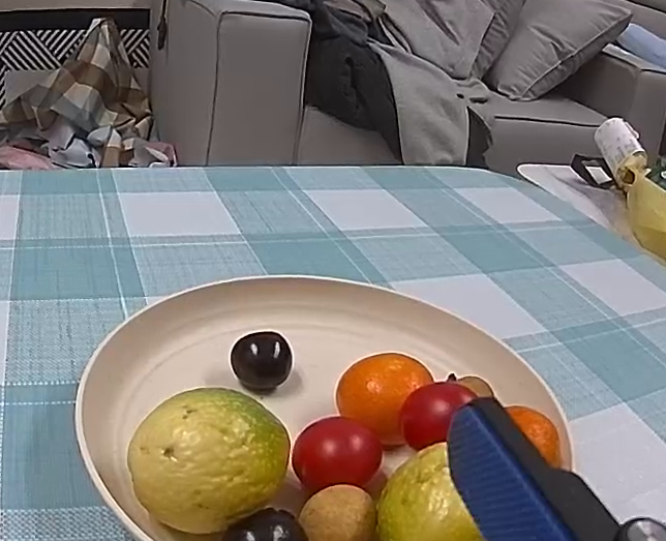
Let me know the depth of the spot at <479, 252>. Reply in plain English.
The camera is 464 mm from the spot at <479, 252>.
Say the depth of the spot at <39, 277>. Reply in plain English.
Approximately 332 mm.
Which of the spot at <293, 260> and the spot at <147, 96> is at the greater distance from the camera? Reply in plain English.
Probably the spot at <147, 96>.
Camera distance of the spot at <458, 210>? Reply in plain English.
Depth: 537 mm.
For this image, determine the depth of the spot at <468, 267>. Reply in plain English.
Roughly 438 mm from the viewpoint.
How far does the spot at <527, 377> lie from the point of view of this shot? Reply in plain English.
I'd say 281 mm.
